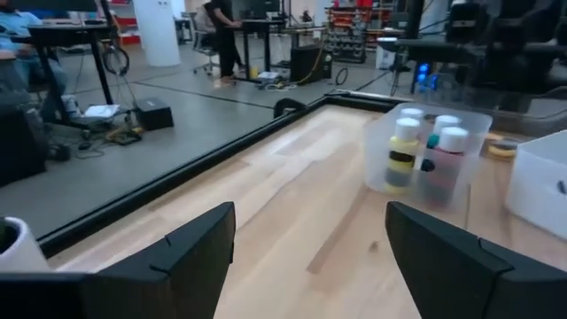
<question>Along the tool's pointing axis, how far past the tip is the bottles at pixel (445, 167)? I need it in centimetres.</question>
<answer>21.5 centimetres</answer>
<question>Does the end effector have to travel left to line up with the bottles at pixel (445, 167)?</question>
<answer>nope</answer>
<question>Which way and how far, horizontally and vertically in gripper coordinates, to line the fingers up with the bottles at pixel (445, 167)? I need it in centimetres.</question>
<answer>17.4 centimetres right; 6.3 centimetres down</answer>
